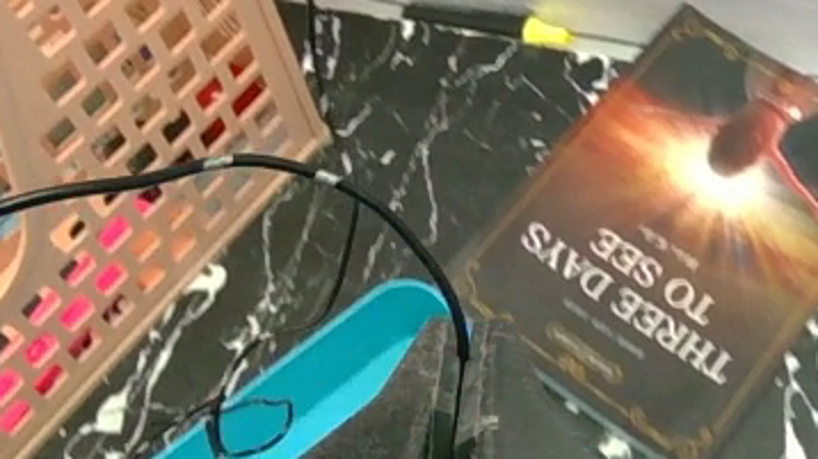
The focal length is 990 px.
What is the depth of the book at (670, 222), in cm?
46.2
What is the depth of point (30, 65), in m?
0.340
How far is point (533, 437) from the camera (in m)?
0.094
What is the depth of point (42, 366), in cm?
42.3
